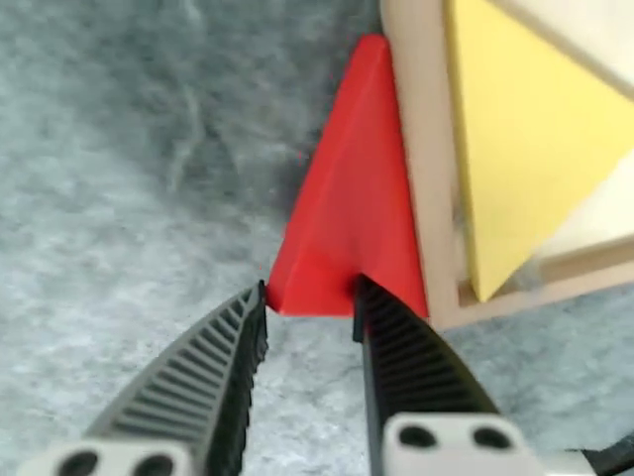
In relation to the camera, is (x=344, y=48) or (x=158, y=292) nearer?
(x=344, y=48)

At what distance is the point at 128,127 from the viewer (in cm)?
12.4

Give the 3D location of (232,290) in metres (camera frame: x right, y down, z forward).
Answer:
(-0.029, 0.021, 0.171)

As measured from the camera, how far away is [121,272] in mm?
157

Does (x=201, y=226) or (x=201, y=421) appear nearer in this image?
(x=201, y=421)

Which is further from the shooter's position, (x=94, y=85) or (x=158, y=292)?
(x=158, y=292)

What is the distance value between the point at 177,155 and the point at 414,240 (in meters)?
0.077

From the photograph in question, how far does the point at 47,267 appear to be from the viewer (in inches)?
6.07

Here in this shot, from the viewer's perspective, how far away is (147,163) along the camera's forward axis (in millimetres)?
131

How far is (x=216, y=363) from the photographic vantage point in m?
0.095

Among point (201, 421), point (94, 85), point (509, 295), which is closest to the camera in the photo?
point (201, 421)

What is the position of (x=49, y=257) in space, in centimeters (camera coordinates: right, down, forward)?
(-8.7, 0.8, 15.1)

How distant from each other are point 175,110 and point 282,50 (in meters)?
0.033

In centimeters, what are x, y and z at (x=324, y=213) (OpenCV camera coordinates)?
(0.5, -0.6, 12.5)

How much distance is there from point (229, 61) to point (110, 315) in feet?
0.353

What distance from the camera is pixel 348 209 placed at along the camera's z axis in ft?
0.417

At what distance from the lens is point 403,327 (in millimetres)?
104

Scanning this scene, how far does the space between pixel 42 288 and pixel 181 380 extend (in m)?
0.099

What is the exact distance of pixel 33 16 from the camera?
105mm

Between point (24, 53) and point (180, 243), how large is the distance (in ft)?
0.223

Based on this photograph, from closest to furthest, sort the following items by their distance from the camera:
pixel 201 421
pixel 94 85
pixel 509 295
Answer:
pixel 201 421 < pixel 94 85 < pixel 509 295

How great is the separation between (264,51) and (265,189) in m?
0.043

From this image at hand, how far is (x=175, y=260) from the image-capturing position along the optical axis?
0.156 m
